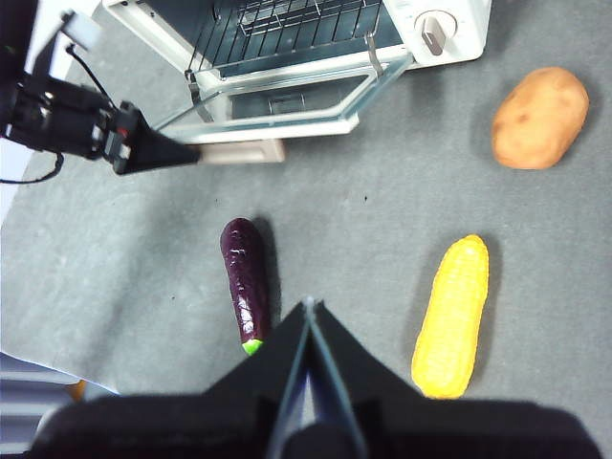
the eggplant @ <246, 277> range from camera: 456 mm
the spot at <8, 219> range from camera: 833 mm
the spot at <18, 326> range from camera: 689 mm
the spot at <198, 228> range from camera: 564 mm
